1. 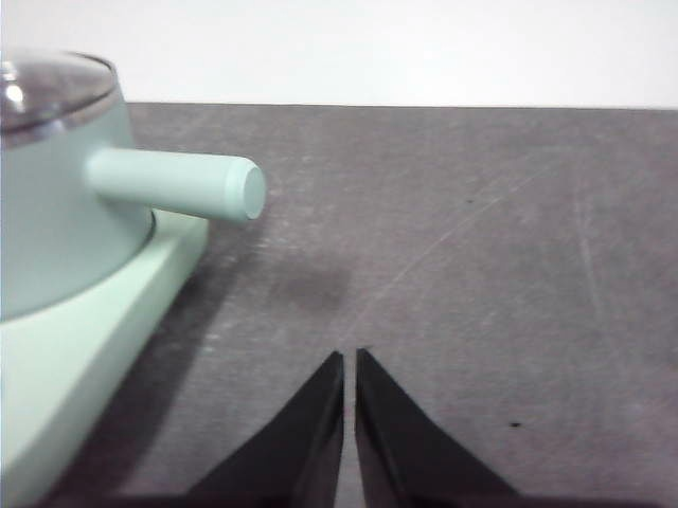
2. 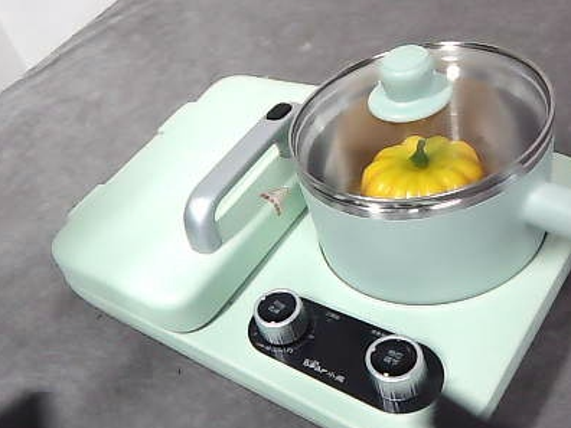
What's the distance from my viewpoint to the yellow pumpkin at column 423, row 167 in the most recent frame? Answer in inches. 17.3
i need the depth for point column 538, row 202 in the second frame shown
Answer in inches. 15.0
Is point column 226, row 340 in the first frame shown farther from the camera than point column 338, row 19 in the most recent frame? No
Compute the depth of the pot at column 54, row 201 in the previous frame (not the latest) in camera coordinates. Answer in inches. 8.8
